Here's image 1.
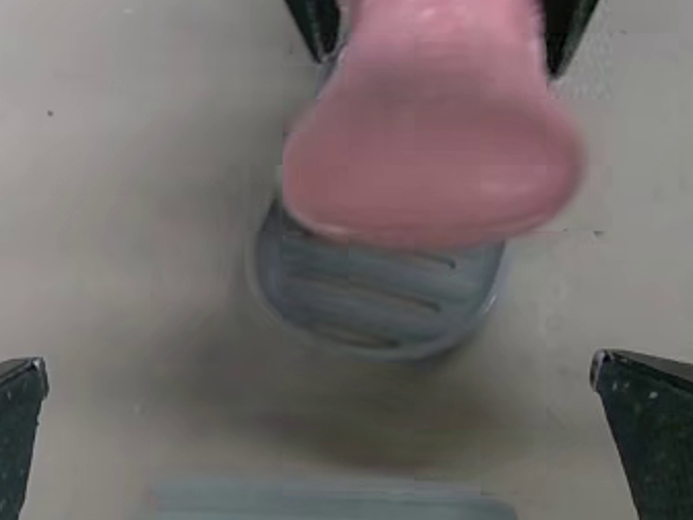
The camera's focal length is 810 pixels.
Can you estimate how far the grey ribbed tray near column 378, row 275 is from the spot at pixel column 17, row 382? approx 10.0 cm
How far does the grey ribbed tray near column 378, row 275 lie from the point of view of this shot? It's 17.8 cm away.
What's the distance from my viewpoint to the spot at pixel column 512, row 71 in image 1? The camera is 11.8 cm from the spot at pixel column 512, row 71 in image 1.
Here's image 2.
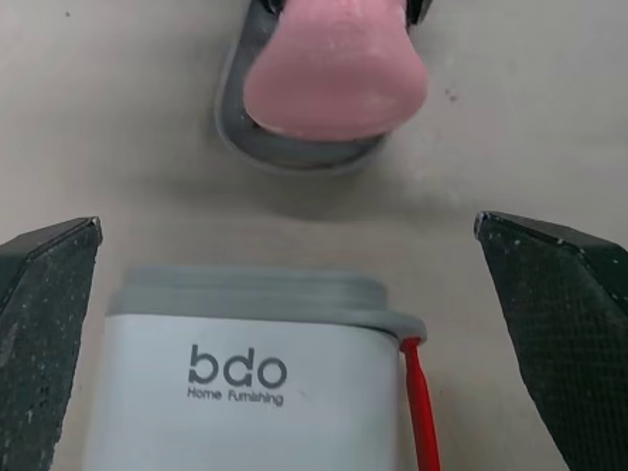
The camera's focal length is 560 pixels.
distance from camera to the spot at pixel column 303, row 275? Depth: 11.8 cm.
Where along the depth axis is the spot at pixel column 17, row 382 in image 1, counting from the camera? Maybe 8.9 cm.
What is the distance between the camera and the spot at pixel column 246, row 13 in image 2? Close to 18.1 cm.
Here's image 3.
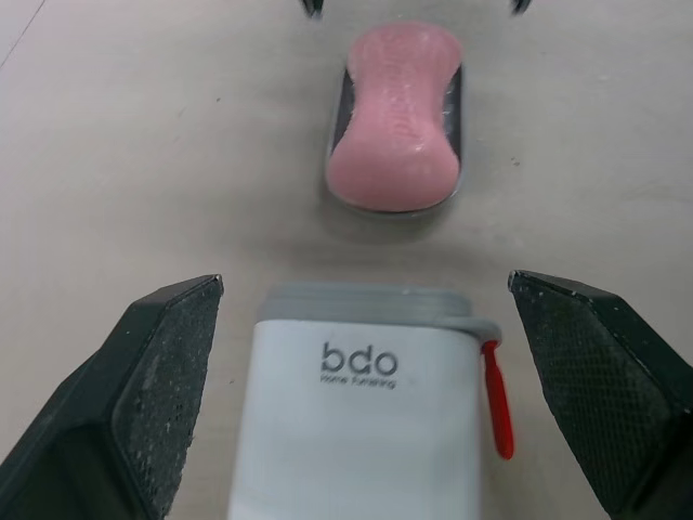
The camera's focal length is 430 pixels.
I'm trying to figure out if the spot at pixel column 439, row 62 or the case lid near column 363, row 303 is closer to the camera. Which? I'd say the case lid near column 363, row 303.
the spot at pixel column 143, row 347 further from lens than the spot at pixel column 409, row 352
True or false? false
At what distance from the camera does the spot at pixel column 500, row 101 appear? Maybe 18.9 cm.
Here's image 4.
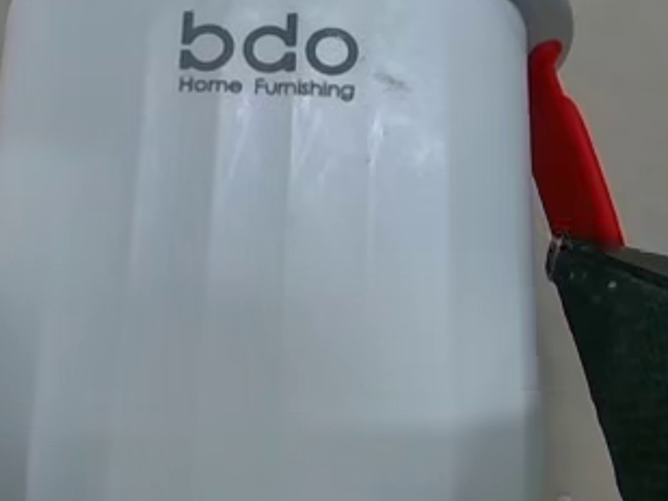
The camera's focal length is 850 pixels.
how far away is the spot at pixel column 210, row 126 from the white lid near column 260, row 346 Close to 2.4 cm.
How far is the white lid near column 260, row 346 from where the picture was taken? 8.3 cm or so.
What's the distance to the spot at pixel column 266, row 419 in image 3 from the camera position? About 10.8 cm.
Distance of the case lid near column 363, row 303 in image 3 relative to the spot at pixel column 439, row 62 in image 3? About 10.9 cm, straight-line.
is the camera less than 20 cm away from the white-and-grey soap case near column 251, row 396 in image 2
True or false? true
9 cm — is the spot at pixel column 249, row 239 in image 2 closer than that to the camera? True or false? false
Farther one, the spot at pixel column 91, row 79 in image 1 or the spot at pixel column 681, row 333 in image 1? I think the spot at pixel column 91, row 79 in image 1.
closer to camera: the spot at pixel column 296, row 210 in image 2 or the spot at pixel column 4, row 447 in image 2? The spot at pixel column 4, row 447 in image 2, I think.
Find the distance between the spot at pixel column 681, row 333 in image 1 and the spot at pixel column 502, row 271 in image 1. Around 3.8 cm.
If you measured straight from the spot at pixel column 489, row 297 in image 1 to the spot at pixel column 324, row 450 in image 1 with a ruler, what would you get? It comes to 4.8 cm.
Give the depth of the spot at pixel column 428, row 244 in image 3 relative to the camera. Depth: 16.3 cm.
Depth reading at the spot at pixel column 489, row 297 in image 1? It's 17.5 cm away.
